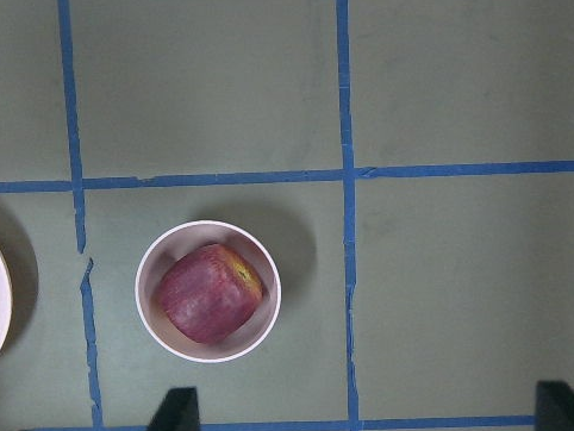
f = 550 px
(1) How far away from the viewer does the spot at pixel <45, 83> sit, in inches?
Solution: 19.8 in, roughly.
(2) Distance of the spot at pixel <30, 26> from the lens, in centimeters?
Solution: It's about 49.7 cm away.
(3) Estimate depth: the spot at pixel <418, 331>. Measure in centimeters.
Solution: 50.5 cm from the camera.
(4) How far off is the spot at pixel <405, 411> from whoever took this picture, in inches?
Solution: Estimated at 20.4 in.
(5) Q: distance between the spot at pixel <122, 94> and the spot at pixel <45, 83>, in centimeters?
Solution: 6.9 cm or so.
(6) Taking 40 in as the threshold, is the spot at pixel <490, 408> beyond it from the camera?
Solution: no
